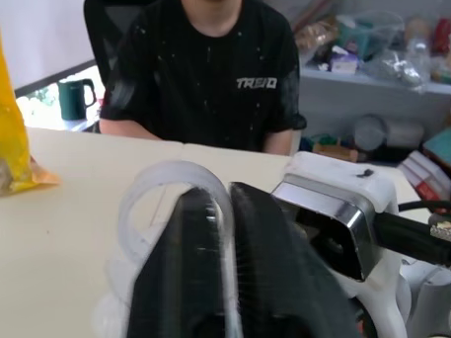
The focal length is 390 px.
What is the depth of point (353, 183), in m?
0.143
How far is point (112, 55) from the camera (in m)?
1.142
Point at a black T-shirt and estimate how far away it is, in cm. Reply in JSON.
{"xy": [195, 88], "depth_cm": 88.9}
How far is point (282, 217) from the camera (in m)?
0.079
